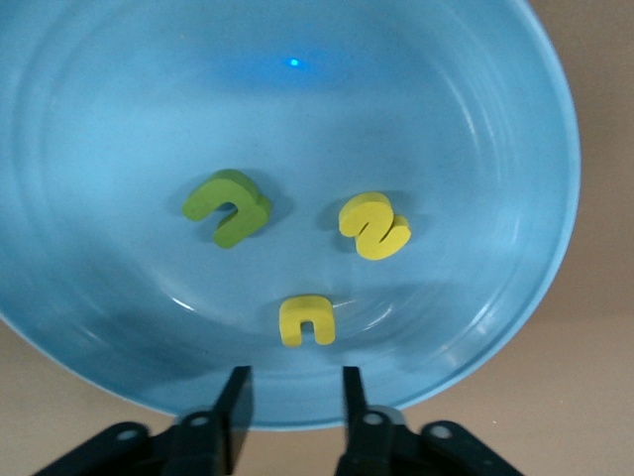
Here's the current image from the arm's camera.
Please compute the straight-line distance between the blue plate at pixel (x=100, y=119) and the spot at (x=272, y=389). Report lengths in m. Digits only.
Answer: 0.130
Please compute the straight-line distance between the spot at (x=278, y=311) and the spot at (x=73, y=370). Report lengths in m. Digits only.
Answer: 0.085
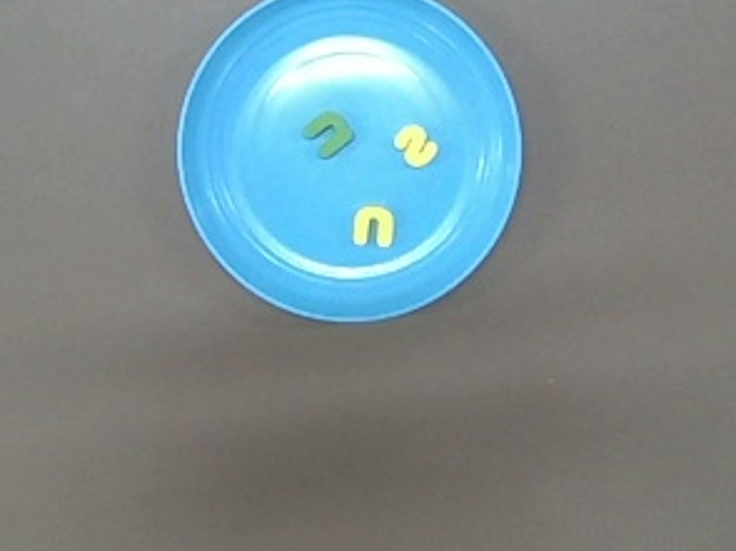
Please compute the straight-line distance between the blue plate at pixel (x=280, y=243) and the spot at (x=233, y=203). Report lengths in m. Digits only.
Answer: 0.037
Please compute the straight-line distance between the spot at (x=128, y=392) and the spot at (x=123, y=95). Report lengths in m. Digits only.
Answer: 0.183
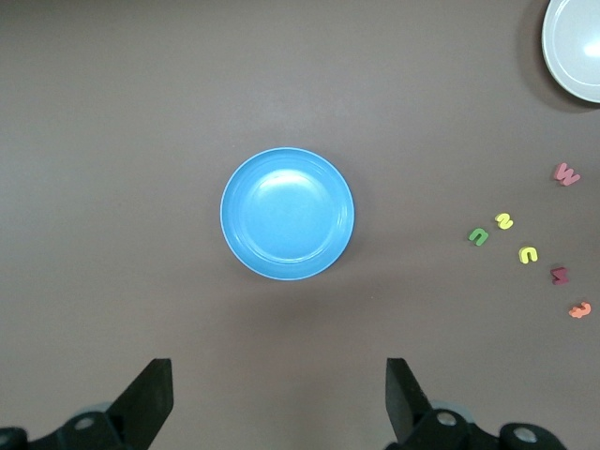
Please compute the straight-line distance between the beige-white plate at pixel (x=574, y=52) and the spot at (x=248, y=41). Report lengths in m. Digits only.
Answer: 0.463
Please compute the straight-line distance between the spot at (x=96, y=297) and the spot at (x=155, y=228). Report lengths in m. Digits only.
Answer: 0.154
